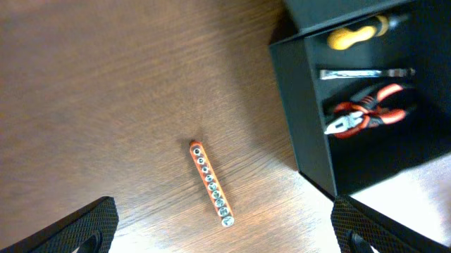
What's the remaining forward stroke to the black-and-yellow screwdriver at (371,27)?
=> 21.7 centimetres
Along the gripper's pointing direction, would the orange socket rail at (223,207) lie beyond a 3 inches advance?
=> yes
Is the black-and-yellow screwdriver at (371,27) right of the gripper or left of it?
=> right
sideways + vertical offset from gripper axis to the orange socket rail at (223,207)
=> 0.4 centimetres to the left; 15.0 centimetres down
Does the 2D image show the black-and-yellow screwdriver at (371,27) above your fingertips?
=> yes
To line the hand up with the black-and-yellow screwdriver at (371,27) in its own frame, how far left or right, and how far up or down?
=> 16.9 centimetres to the right; 6.0 centimetres up
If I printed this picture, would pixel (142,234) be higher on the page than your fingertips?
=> no
